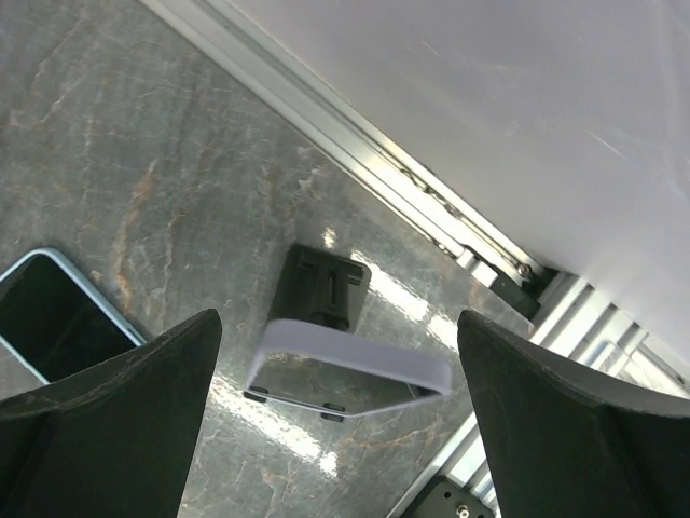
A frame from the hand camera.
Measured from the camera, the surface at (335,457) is 14.3 inches away.
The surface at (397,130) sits 13.4 inches from the camera.
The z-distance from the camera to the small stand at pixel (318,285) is 12.9 inches.
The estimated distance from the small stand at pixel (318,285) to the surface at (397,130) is 5.5 inches.
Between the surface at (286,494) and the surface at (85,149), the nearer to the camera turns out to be the surface at (85,149).
